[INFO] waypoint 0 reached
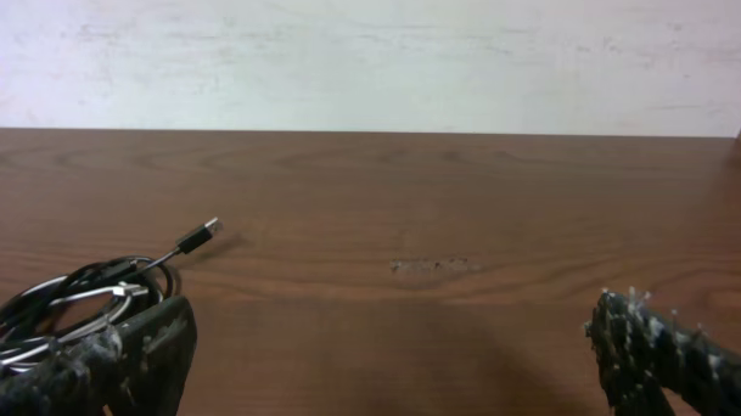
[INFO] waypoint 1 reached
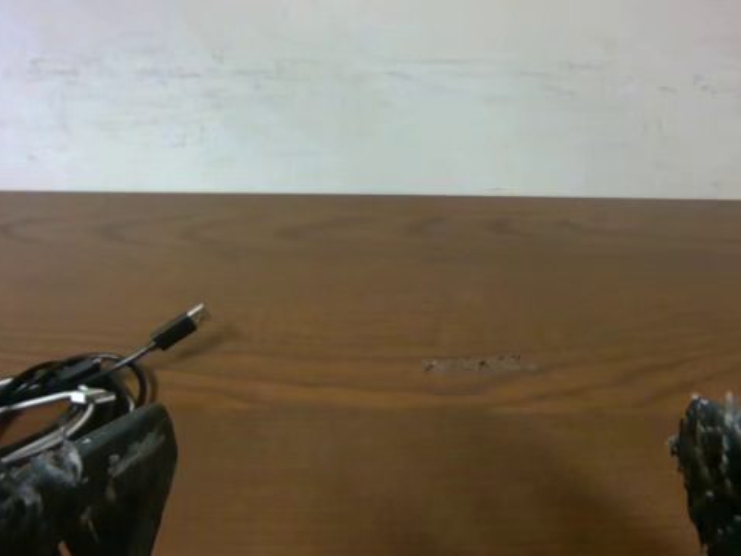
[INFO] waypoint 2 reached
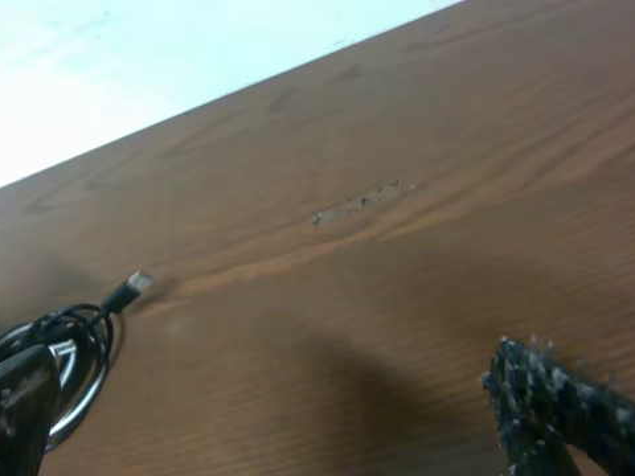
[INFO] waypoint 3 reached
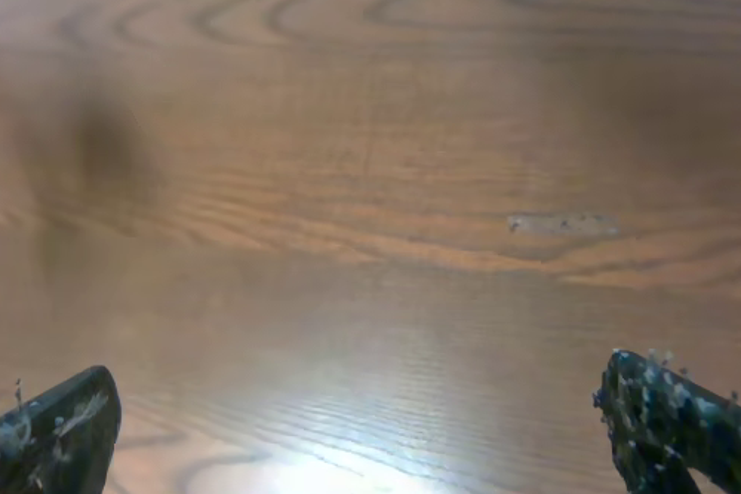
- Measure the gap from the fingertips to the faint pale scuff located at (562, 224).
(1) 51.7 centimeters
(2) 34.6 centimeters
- 2
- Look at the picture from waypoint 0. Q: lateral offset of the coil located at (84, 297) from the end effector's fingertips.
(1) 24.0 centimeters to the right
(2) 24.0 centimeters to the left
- 2
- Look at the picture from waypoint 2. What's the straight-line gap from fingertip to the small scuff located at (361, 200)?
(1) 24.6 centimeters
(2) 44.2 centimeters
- 1
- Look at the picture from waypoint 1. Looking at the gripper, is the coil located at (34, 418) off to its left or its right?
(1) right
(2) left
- 2
